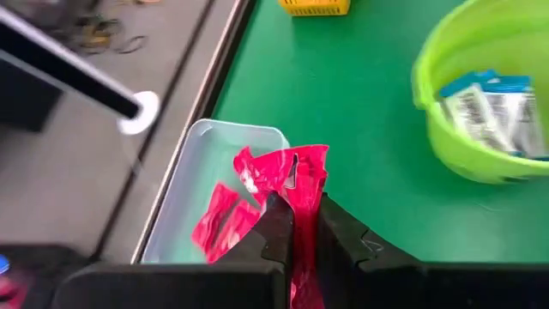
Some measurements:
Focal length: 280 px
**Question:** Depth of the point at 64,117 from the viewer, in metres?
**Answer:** around 2.055 metres

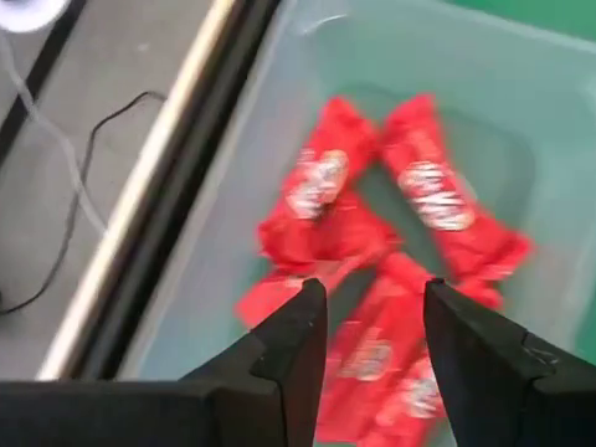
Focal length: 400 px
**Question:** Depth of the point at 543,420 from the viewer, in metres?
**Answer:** around 0.050 metres

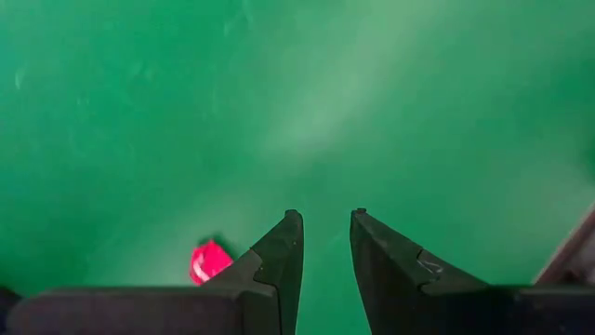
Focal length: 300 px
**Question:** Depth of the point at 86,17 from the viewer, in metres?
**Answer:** around 0.204 metres

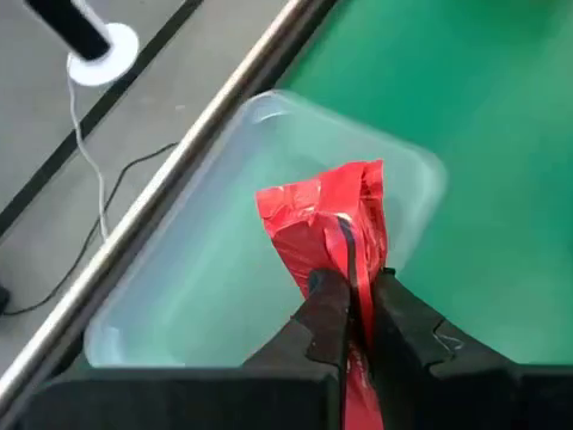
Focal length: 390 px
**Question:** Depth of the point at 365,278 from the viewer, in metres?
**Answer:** around 0.092 metres

